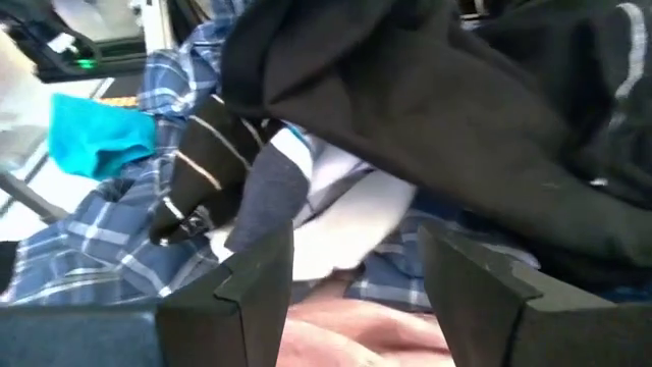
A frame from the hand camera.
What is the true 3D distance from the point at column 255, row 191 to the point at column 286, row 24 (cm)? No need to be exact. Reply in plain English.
It's about 8cm.
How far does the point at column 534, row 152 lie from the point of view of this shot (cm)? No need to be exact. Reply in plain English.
13cm from the camera.
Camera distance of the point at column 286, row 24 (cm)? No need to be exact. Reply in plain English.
It's 16cm away.
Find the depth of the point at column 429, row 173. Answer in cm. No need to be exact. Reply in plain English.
Approximately 14cm.
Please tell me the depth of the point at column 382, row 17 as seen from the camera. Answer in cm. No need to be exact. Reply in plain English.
It's roughly 15cm from the lens.
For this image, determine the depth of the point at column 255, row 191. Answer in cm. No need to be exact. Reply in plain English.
Around 14cm.
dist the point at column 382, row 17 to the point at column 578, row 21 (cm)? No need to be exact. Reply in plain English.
I'd say 9cm.
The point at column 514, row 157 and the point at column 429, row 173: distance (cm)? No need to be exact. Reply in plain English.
My estimate is 3cm.
